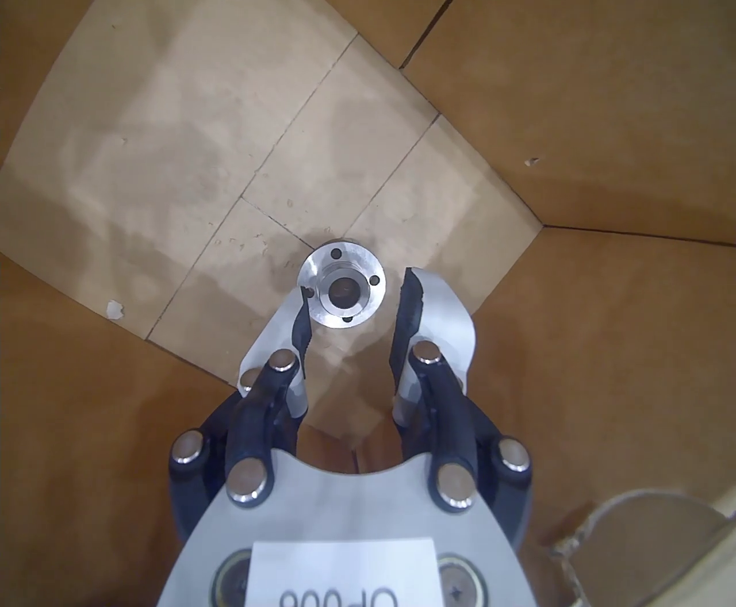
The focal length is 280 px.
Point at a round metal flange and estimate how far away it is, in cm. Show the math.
Location: (343, 291)
Edges: (326, 243), (359, 324)
Apparent size = √((359 − 326)² + (324 − 243)²) = 87 px
True size ≈ 5.5 cm
Depth = focal length × true size ÷ apparent size = 280 × 5.5 ÷ 87 = 17.7 cm
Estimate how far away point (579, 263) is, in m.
0.155
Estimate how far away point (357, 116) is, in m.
0.153
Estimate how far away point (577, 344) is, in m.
0.134
